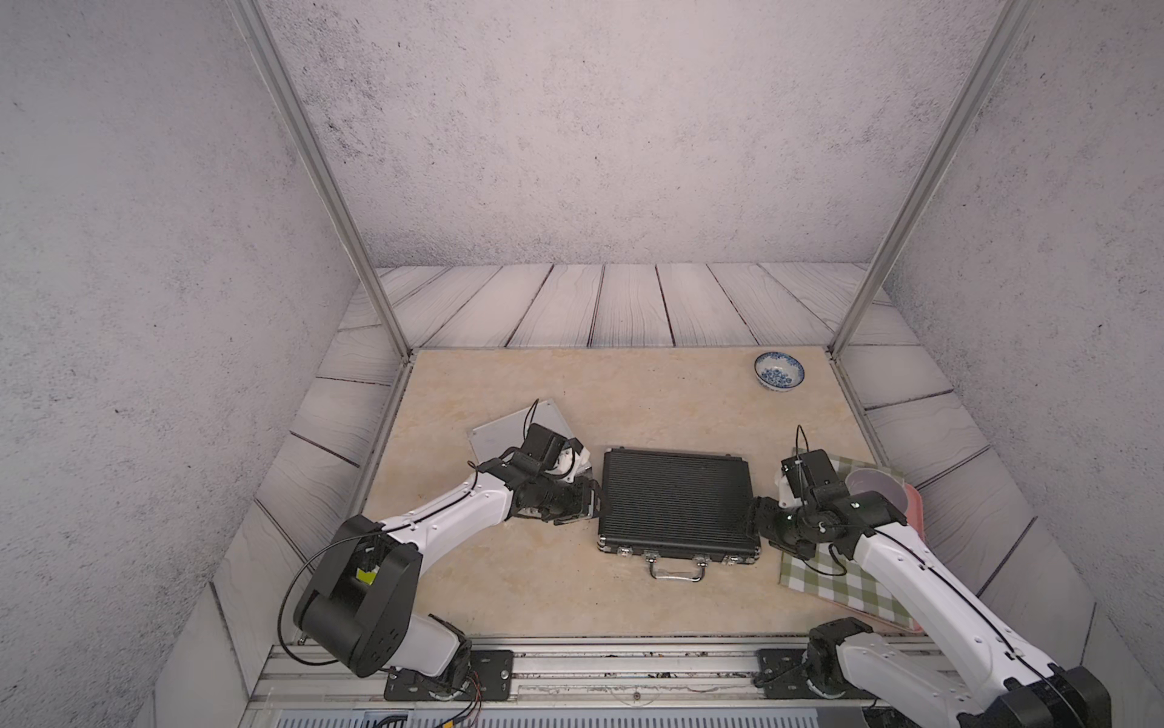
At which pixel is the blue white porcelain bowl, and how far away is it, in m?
(781, 372), 1.157 m
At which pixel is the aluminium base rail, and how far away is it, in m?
(489, 678), 0.739 m
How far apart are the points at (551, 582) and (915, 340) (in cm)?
89.8
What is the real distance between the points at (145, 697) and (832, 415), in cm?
127.2
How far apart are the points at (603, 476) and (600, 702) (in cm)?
37.8
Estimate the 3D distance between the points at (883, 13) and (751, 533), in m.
0.850
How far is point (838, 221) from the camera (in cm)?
99.1
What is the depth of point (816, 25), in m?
0.735
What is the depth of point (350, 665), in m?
0.426
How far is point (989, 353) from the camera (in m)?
0.788
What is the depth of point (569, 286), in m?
1.122
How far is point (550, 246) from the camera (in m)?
1.045
